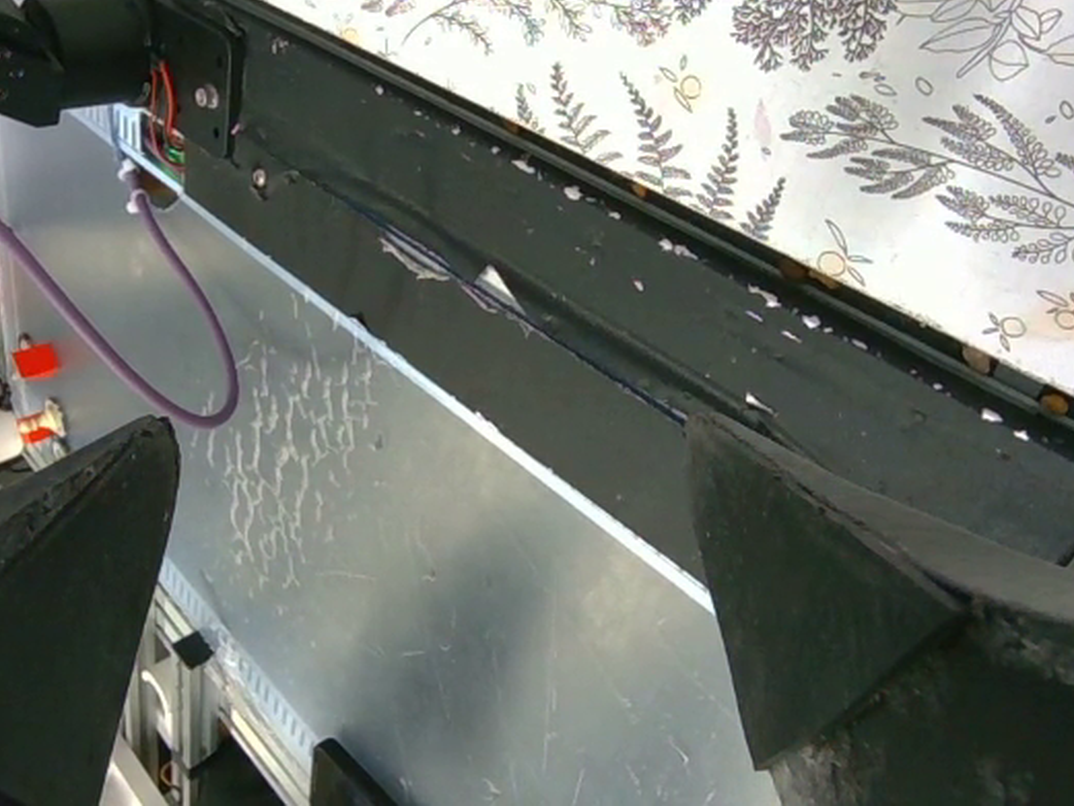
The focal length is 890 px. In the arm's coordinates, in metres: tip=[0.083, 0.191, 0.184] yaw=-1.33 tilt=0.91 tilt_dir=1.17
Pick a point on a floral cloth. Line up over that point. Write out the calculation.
Floral cloth: pixel (914, 38)
Going straight down, the gripper lands at: (867, 220)
Gap right in the image ~ 0.004 m
Gap up in the image ~ 0.053 m
Image right, in the arm's axes = (cos(yaw), sin(yaw)) = (cos(-1.33), sin(-1.33)) = (0.238, -0.971)
Image up, in the arm's axes = (-sin(yaw), cos(yaw)) = (0.971, 0.238)
Move = gap right * image right + gap up * image up = 0.004 * (0.238, -0.971) + 0.053 * (0.971, 0.238) = (0.052, 0.009) m
Target = tip + move = (0.083, 0.191) + (0.052, 0.009) = (0.135, 0.200) m
Distance to move = sqrt(0.052**2 + 0.009**2) = 0.053 m
Lined up already (within 0.02 m)? 0.053 >= 0.02, so no
